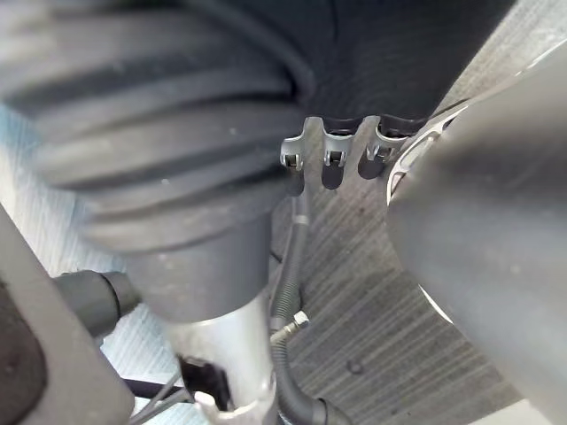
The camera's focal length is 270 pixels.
<question>Distance from camera to point <350, 399>: does it exceed 100 centimetres?</question>
<answer>no</answer>
<question>Given point <439, 324> and point <525, 263>, return the one farther from the camera. Answer in a sentence.</question>
<answer>Of point <439, 324> and point <525, 263>, the more remote from the camera is point <439, 324>.</answer>
<question>Depth reading at point <446, 351>? Answer in a sentence.</question>
<answer>The camera sees point <446, 351> at a depth of 61.0 centimetres.</answer>
<question>Tell me the distance from the viewpoint to point <272, 376>. Answer in a sentence.</question>
<answer>Point <272, 376> lies at roughly 8.4 centimetres from the camera.</answer>
<question>What's the distance from my viewpoint to point <314, 251>? Answer in a sentence.</question>
<answer>Relative to the camera, point <314, 251> sits at a depth of 67.8 centimetres.</answer>
<question>What's the distance to point <261, 131> from the camera position? Answer in a sentence.</question>
<answer>From the lens, point <261, 131> is about 5.1 centimetres away.</answer>
<question>Could you tell me how far apart point <261, 131> and point <446, 351> really are? Answer in a sentence.</question>
<answer>A string stretched from point <261, 131> to point <446, 351> would measure 74.8 centimetres.</answer>
<question>Not the pixel distance, the real one: how far is point <350, 399> from point <272, 376>? Answer in a sentence.</question>
<answer>The real-world distance between point <350, 399> and point <272, 376> is approximately 84.2 centimetres.</answer>
